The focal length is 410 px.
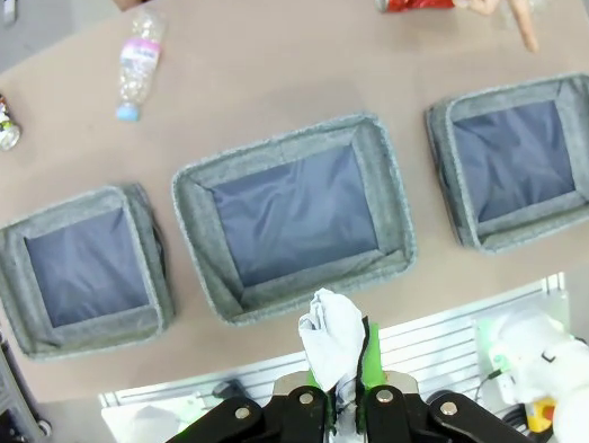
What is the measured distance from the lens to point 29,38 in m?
1.410

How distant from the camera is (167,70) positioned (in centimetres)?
56.9

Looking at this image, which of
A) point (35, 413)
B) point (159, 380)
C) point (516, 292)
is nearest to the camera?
point (159, 380)

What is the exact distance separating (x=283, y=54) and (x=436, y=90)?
0.770ft

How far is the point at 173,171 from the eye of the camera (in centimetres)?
58.6

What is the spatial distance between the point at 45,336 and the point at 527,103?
2.945ft

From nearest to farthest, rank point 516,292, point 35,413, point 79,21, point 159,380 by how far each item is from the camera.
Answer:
1. point 159,380
2. point 516,292
3. point 79,21
4. point 35,413

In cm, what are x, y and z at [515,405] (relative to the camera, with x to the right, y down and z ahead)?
(49.3, 41.1, 75.7)

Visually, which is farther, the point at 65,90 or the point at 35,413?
the point at 35,413

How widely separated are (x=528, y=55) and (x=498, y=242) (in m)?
0.325

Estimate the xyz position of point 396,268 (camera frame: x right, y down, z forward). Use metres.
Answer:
(0.137, 0.063, 0.532)

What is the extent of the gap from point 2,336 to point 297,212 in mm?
1733

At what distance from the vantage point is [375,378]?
0.382ft

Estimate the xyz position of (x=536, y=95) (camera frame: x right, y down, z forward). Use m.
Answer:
(0.386, -0.210, 0.556)

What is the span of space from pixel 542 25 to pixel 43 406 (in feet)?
7.502

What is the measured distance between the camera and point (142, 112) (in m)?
0.577

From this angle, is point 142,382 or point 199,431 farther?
point 142,382

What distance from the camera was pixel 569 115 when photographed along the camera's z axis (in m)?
0.559

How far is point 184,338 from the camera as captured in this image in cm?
61.5

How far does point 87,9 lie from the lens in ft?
4.599

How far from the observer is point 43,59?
1.854ft

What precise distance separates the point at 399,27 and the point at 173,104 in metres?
0.357

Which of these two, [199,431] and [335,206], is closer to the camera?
[199,431]
